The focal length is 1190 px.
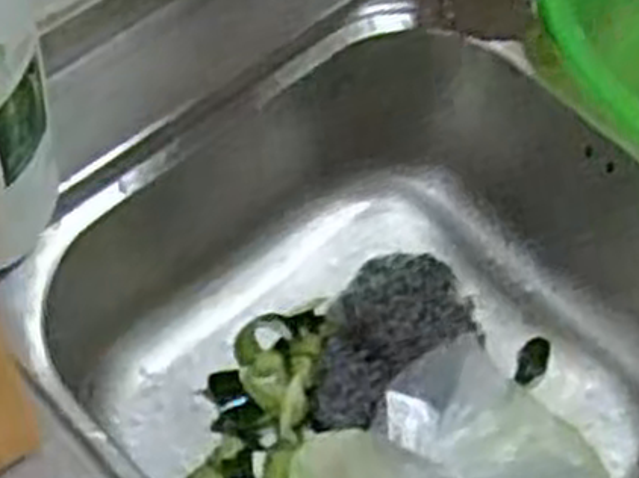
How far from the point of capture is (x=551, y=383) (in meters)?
0.821

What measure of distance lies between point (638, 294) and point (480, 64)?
0.188m

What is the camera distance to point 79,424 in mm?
603

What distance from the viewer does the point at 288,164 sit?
83.5cm

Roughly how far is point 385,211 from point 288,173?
0.252ft

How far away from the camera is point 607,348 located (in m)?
0.828

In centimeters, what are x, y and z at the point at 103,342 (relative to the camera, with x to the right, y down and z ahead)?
(-13.9, 6.7, 76.3)

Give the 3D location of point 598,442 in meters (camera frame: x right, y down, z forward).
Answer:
(0.184, 0.134, 0.803)

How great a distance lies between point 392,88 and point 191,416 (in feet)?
0.876

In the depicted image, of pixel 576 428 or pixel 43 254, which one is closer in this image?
pixel 43 254

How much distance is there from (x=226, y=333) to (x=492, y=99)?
0.802 ft

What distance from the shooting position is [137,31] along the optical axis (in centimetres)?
69.6

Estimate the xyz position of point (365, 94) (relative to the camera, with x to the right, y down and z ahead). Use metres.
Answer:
(0.032, -0.102, 0.838)

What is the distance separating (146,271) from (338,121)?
17.6cm

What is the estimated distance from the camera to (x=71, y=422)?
1.972ft

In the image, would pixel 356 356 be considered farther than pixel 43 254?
Yes

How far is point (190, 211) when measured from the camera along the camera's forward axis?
0.797 m

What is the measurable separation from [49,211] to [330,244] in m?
0.268

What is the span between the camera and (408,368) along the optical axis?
0.785m

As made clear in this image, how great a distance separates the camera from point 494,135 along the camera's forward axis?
0.830 metres

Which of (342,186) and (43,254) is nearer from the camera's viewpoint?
(43,254)
